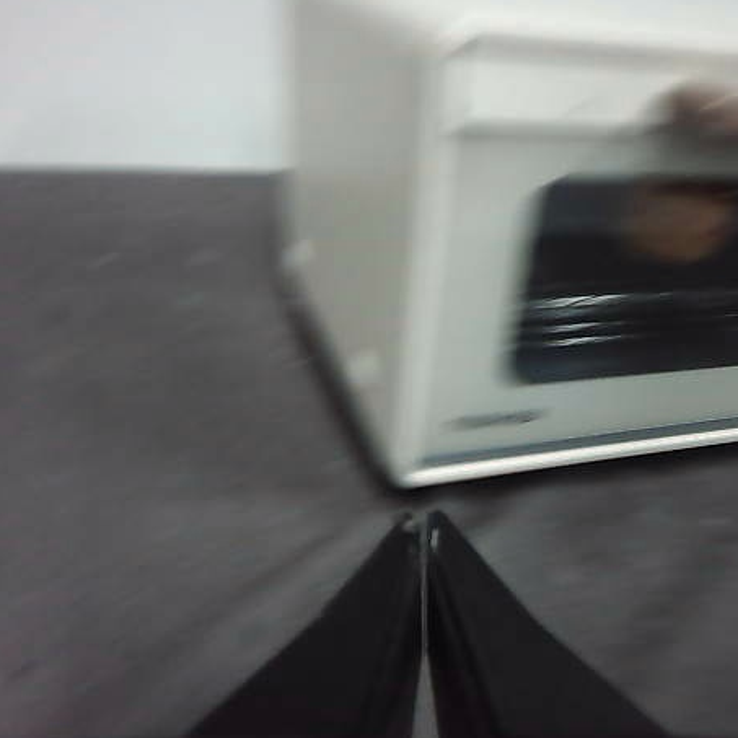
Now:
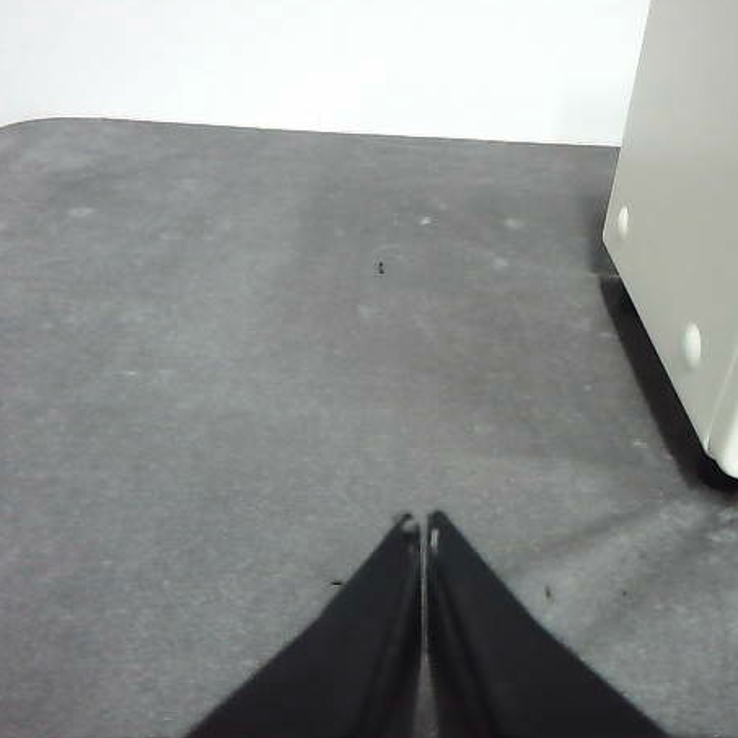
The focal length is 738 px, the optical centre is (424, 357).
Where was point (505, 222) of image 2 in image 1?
[192, 257]
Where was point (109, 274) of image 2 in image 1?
out of view
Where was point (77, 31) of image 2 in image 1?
out of view
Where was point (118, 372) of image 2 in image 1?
out of view
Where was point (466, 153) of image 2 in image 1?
[149, 186]
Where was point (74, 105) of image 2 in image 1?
out of view
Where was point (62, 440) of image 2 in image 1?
out of view
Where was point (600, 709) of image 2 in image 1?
on the gripper
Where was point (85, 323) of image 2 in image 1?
out of view
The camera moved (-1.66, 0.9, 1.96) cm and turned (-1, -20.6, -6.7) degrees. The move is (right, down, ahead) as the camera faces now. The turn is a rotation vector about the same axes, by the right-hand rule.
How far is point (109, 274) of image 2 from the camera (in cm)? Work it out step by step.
Same point in image 1: out of view, so can't triangulate
Depth ~ 43.1 cm
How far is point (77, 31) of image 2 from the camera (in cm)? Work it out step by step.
Same point in image 1: out of view, so can't triangulate
Depth ~ 62.9 cm
